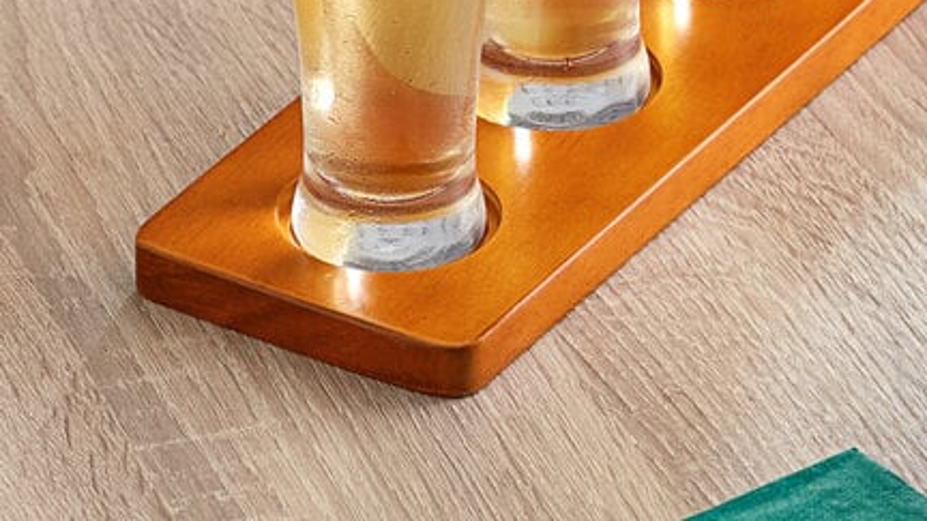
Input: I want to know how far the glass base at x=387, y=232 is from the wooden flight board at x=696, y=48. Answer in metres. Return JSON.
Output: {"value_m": 0.120}
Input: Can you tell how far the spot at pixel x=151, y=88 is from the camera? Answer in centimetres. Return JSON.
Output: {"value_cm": 99.7}
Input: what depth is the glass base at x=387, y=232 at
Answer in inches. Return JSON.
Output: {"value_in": 36.1}
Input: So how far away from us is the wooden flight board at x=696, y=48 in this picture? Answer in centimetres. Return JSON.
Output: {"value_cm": 100.1}
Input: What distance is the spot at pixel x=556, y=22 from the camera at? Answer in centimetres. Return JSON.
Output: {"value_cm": 95.3}
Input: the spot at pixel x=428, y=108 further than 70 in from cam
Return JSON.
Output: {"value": false}
